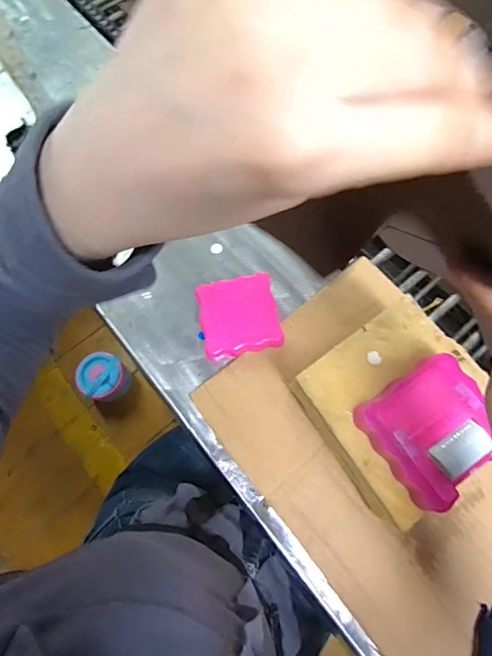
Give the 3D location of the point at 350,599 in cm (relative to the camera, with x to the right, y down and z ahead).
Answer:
(11.4, 29.9, 45.0)

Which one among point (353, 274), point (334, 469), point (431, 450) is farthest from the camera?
point (353, 274)

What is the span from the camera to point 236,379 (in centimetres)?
51.9

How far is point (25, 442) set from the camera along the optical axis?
1170 millimetres

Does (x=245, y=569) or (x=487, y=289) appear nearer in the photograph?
(x=487, y=289)

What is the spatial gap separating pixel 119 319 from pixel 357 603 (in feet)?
1.458

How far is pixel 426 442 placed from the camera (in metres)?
0.360

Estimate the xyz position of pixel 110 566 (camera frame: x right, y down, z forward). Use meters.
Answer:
(-0.080, 0.140, 0.237)

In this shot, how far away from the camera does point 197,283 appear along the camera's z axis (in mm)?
557

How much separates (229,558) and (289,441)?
0.472 ft

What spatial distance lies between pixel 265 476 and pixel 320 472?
65mm

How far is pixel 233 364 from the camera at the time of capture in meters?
0.523

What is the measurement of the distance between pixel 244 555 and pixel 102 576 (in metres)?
0.256

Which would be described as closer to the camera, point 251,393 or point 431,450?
point 431,450

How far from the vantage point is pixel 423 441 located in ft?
1.182

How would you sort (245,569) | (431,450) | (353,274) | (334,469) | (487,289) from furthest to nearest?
(353,274) → (334,469) → (245,569) → (431,450) → (487,289)

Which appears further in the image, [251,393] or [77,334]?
[77,334]

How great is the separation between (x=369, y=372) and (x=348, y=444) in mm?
75

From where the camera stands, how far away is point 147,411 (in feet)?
3.914

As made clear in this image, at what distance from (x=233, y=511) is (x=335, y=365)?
0.243 m

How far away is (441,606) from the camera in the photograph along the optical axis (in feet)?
1.454

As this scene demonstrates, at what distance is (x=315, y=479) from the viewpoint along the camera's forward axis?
48.2 centimetres

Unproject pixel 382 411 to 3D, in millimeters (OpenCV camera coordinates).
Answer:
(125, 77, 372)
